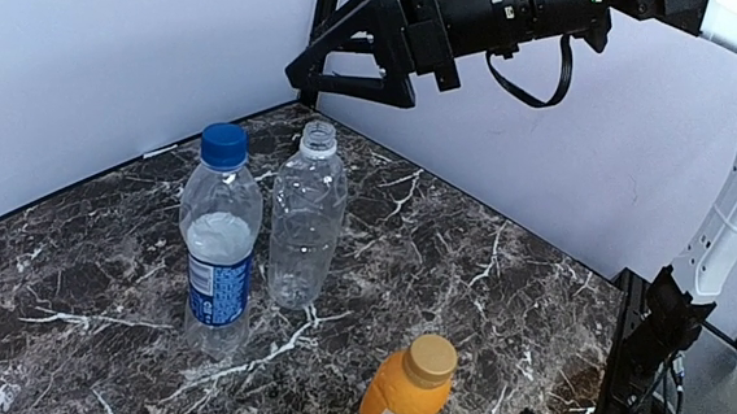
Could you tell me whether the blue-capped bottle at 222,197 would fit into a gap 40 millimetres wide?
no

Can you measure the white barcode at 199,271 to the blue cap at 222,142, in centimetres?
10.7 centimetres

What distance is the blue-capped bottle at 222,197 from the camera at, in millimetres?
298 millimetres

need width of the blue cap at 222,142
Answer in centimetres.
3.0 centimetres

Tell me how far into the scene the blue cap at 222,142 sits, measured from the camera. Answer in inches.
11.1 inches

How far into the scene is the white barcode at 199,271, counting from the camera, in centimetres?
33.1 centimetres

